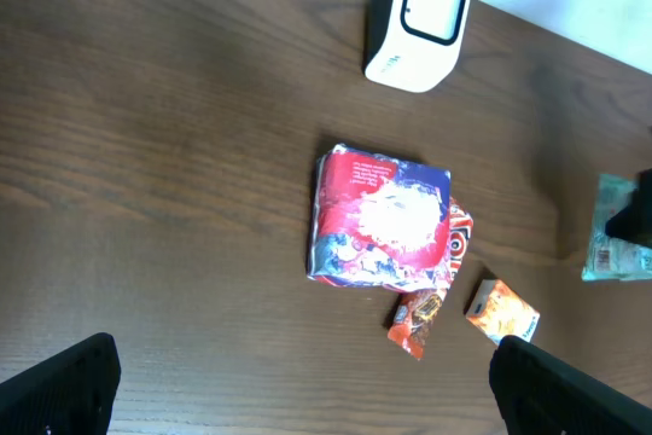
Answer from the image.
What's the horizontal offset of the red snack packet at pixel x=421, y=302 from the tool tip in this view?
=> right by 11.8 centimetres
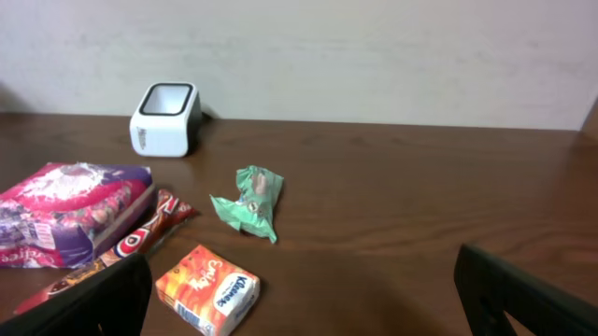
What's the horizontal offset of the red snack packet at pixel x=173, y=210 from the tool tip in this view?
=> left by 13.4 centimetres
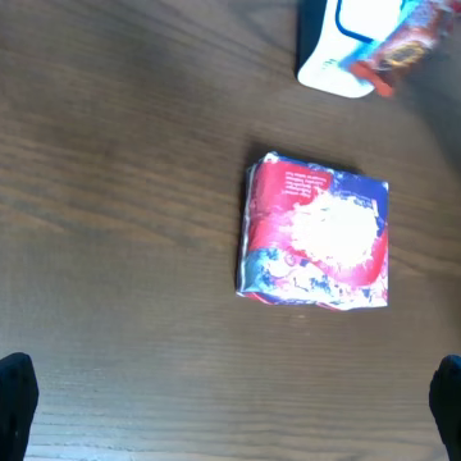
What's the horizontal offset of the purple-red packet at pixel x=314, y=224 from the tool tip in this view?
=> right by 6.9 centimetres
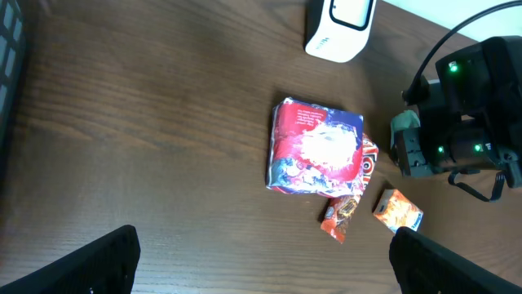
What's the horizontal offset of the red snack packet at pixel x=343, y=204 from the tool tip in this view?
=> right by 11.8 centimetres
